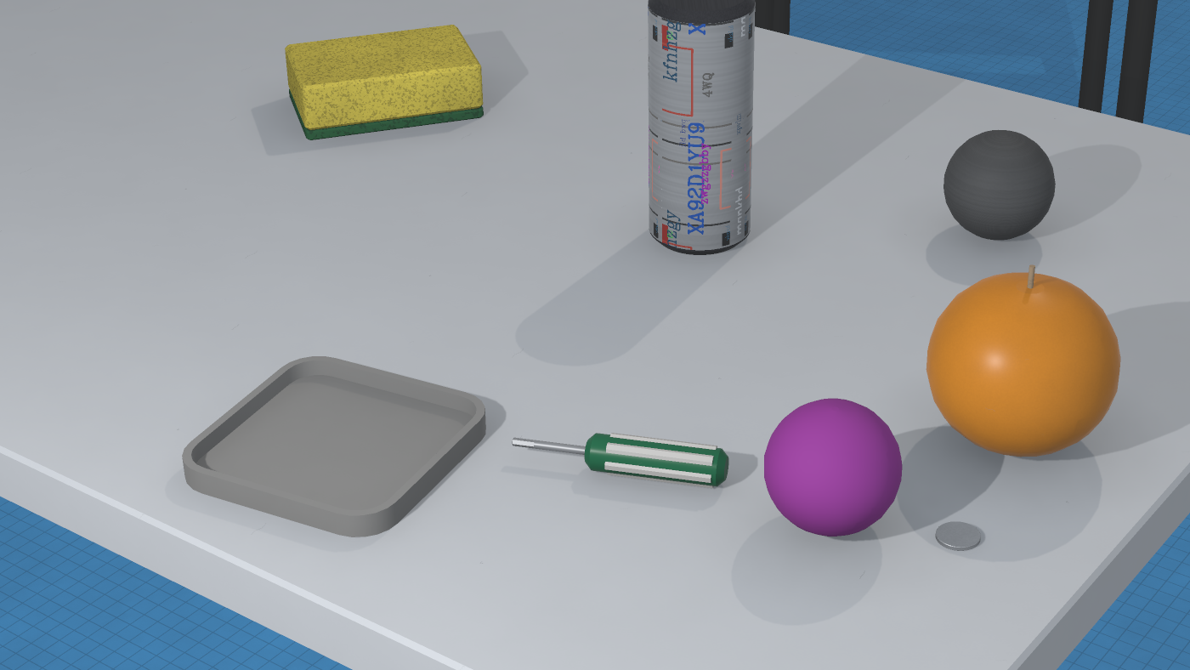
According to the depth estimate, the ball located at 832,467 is 85.2 cm from the camera.
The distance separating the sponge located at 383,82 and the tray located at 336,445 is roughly 34.0 cm.
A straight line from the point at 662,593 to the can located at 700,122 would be 29.4 cm long.
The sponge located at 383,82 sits 122.7 cm from the camera.
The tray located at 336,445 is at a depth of 94.8 cm.
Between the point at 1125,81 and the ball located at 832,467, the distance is 141.2 cm.
